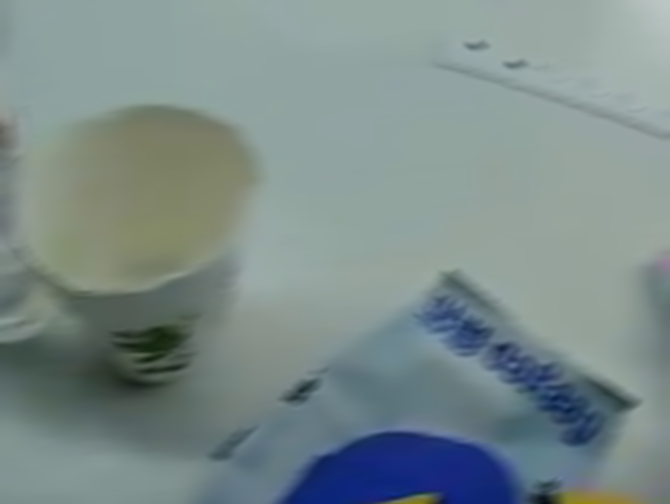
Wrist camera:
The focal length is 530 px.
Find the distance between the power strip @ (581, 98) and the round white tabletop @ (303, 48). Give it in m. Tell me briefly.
It comes to 0.221 m.
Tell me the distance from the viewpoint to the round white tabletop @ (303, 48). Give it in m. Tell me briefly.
Estimated at 0.330 m.
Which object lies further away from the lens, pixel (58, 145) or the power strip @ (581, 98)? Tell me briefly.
That would be the power strip @ (581, 98).
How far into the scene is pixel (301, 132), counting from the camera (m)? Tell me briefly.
0.283 m, roughly.
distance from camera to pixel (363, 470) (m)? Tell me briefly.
About 0.174 m.
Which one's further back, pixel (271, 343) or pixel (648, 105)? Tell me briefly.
Pixel (648, 105).
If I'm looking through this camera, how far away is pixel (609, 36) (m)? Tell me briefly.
0.469 m.
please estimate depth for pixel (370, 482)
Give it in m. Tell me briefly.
About 0.171 m from the camera.
